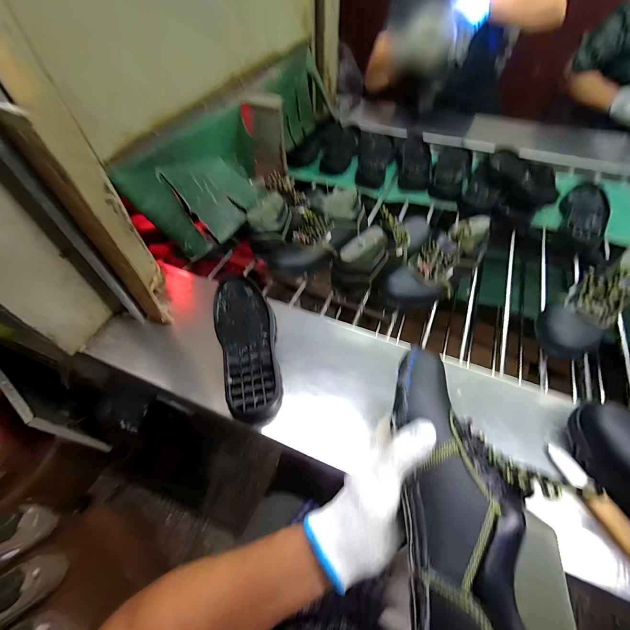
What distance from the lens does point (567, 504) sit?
1.680 feet

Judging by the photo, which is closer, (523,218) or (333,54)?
(523,218)

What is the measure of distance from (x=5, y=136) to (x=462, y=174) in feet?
3.217

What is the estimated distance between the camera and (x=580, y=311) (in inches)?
21.20

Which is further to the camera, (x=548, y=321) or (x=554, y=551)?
(x=548, y=321)

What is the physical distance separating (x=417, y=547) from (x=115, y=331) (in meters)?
0.608

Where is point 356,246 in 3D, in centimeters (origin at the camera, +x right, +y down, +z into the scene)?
(8.1, -13.3, 59.0)

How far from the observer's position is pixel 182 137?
0.603 meters

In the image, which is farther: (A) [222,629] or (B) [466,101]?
(B) [466,101]

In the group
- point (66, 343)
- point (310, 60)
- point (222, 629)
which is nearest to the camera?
point (222, 629)

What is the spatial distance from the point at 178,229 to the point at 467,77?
1.213 metres

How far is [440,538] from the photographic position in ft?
0.811

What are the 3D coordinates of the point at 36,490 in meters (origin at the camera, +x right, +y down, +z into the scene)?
(-0.749, 0.473, 0.820)

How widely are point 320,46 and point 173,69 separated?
2.115 feet

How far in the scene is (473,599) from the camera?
0.721ft

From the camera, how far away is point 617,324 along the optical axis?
60.8 centimetres

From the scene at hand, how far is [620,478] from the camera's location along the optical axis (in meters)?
0.384

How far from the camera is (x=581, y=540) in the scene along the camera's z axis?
490 millimetres

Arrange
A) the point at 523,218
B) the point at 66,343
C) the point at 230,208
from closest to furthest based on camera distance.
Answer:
the point at 66,343 < the point at 230,208 < the point at 523,218

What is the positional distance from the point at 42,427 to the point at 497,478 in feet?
2.748

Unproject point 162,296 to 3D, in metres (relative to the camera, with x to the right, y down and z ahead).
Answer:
(-0.309, -0.037, 0.617)

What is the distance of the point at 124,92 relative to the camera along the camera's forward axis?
49.1cm

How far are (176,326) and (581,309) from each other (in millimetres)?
850
